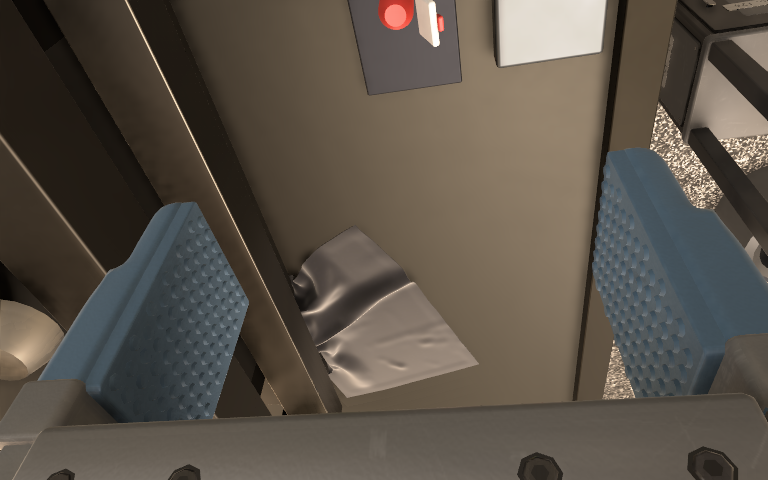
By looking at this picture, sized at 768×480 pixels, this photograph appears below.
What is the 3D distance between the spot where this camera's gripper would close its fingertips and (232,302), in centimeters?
4.9

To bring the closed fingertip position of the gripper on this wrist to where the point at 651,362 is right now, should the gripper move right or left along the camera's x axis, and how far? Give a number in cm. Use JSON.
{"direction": "right", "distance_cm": 4.4}

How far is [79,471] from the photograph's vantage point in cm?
6.9

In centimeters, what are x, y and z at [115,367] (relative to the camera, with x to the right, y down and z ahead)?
(-4.8, 2.3, 9.3)

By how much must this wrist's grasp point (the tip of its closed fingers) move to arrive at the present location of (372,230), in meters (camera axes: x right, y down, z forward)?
(-0.018, -0.011, 0.494)

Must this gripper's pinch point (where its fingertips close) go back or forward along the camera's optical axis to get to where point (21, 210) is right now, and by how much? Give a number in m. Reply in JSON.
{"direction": "forward", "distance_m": 0.149}

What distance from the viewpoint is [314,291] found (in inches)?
26.77

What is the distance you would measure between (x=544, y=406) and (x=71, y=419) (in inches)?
2.93

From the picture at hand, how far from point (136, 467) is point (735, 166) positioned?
0.841 metres

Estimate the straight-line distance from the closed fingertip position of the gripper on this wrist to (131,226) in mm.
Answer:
269

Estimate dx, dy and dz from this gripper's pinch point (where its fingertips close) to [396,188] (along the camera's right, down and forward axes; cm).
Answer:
(1.0, -5.7, 45.0)

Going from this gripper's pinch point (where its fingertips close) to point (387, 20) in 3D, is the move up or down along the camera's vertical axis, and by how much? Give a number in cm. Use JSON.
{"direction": "up", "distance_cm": 15.8}

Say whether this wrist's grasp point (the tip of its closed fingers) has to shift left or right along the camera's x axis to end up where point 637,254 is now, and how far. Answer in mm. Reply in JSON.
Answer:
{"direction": "right", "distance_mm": 43}

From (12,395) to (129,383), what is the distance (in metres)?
0.311

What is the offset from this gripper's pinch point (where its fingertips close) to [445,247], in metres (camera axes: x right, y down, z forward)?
(0.071, 0.010, 0.507)

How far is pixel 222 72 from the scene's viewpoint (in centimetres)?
49.8

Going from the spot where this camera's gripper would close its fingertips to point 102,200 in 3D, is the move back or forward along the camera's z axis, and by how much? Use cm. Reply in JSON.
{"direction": "forward", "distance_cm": 18.4}

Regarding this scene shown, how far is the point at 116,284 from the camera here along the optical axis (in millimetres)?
106

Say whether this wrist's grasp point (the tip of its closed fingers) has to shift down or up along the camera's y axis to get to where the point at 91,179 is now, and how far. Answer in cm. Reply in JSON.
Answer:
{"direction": "up", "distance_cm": 3.5}

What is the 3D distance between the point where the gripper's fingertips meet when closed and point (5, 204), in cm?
25.4
